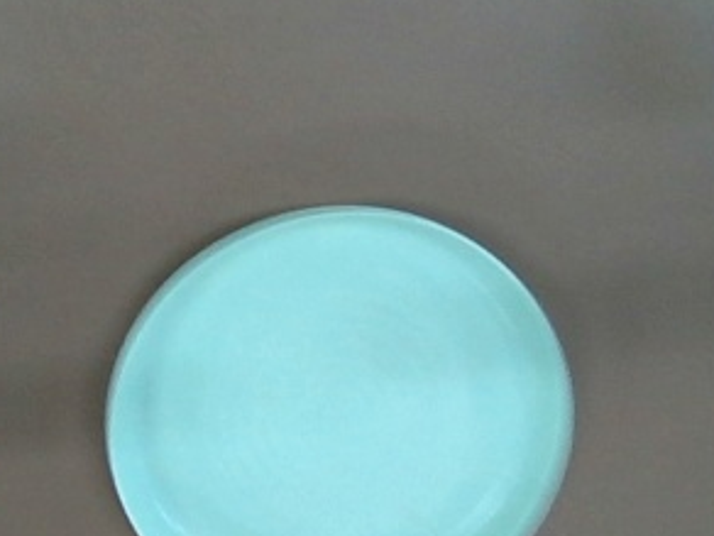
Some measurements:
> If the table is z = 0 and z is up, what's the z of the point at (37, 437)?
roughly 0mm
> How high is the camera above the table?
roughly 361mm
